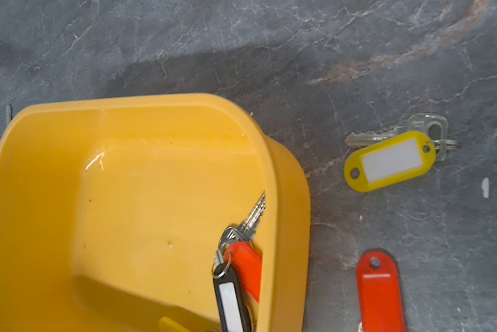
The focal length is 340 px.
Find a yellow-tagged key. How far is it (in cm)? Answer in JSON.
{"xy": [397, 159], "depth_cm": 17.7}
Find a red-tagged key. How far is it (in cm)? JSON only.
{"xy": [377, 274], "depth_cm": 17.8}
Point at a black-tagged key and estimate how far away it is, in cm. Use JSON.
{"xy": [233, 312], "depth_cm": 20.8}
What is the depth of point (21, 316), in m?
0.252
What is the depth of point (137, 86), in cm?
28.2
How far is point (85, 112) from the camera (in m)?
0.207
